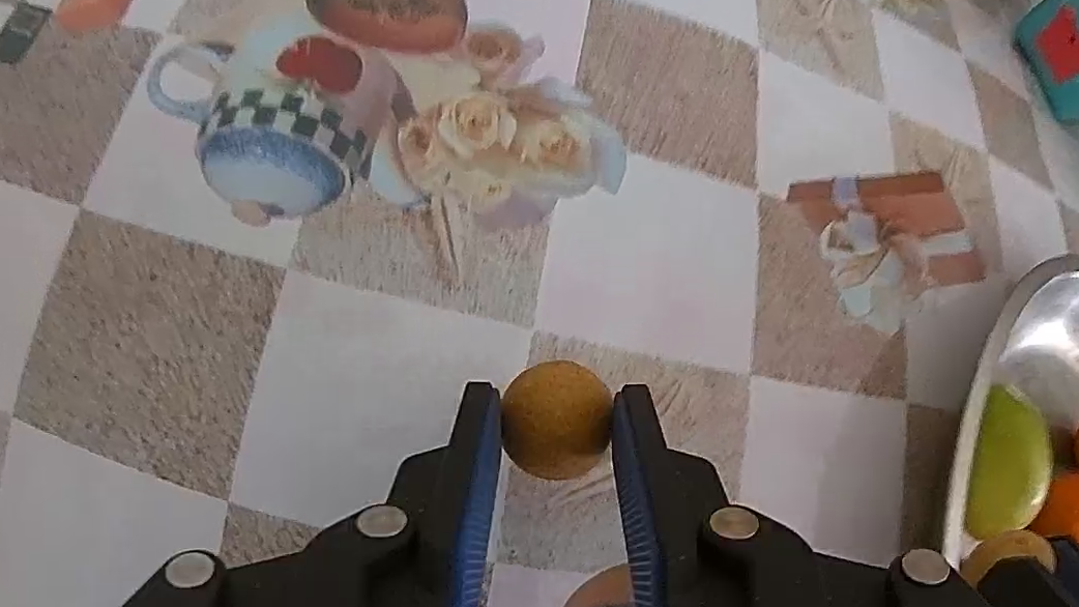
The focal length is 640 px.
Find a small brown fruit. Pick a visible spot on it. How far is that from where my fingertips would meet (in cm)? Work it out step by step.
Where the fingertips would meet: at (547, 399), depth ≈ 13.1 cm
Small brown fruit: at (556, 422), depth ≈ 12.2 cm
Forward = object depth - fingertip depth = 12.2 - 13.1 = -0.9 cm
Right of the fingertips ≈ 0.2 cm
Down from the fingertips ≈ 0.2 cm
Total distance = √(forward² + right² + down²) = √((-0.9)² + 0.2² + 0.2²) = 0.9 cm
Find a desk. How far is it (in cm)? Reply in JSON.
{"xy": [207, 292], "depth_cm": 14.5}
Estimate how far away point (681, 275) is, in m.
0.18
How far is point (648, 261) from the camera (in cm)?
18.1
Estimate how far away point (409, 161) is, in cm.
17.3
